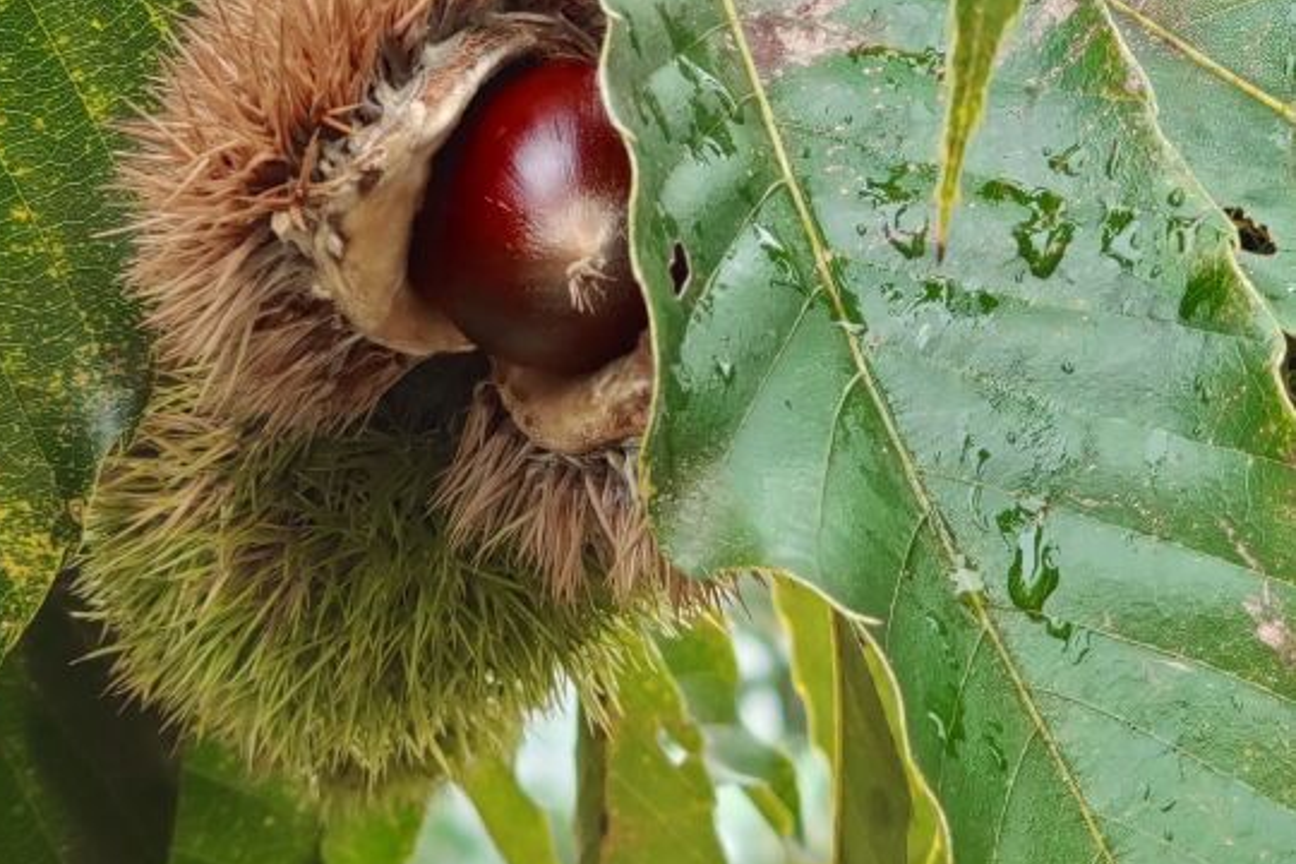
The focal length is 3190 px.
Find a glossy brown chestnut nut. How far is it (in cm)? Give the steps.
Position in the image: (534, 224)
Endpoints: (524, 66), (541, 368)
Apparent span = √((541 − 524)² + (368 − 66)²) = 302 px
True span ≈ 2.6 cm
Depth = focal length × true span / apparent span = 3190 × 2.6 / 302 = 27.5 cm
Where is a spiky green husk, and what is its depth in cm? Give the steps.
Position in the image: (327, 603)
Endpoints: (92, 517), (601, 704)
Apparent span = √((601 − 92)² + (704 − 517)²) = 542 px
True span ≈ 5.2 cm
Depth = focal length × true span / apparent span = 3190 × 5.2 / 542 = 30.6 cm
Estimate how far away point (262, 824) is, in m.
0.374
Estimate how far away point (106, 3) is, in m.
0.288
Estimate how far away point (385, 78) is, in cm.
27.7
